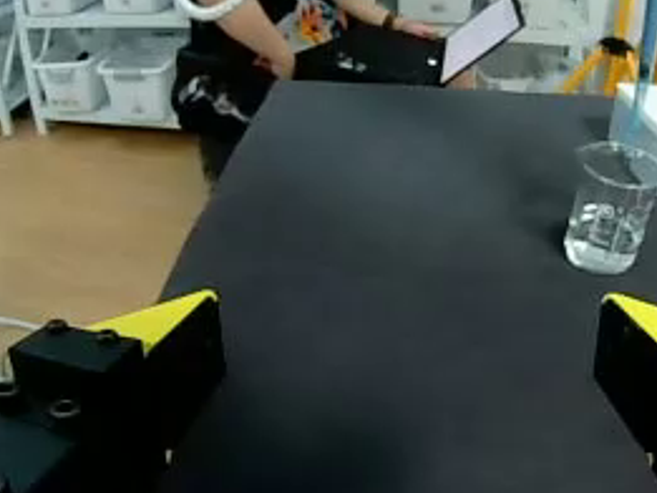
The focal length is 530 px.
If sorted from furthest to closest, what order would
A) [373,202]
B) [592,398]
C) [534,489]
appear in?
[373,202]
[592,398]
[534,489]

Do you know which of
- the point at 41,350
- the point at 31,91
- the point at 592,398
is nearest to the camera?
the point at 41,350

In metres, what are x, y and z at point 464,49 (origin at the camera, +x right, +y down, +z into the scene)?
(0.314, -0.455, 1.143)

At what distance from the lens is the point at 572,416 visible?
10.58 inches

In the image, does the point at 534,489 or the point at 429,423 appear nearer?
the point at 534,489

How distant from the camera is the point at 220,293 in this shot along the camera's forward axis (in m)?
0.36

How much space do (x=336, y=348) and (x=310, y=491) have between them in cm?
9.9

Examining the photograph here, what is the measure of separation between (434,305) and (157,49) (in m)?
2.01

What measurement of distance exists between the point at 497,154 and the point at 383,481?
1.181ft

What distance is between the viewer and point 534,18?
5.218 ft

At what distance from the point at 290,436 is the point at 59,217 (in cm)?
170.9

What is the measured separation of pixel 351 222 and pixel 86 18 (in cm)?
186.2

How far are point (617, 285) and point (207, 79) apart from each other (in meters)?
1.09

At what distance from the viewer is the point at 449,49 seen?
123.1 centimetres

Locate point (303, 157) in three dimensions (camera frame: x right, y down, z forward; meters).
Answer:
(-0.025, -0.086, 0.510)

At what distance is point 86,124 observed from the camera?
2237 mm

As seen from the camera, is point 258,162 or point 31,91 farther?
point 31,91

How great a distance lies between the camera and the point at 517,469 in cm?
24.9

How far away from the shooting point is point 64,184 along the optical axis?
1.86 meters

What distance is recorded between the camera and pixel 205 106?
4.125ft

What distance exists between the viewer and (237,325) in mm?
340

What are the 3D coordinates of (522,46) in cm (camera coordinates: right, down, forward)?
(76.3, -77.7, 188.9)

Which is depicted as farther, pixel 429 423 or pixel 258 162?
pixel 258 162
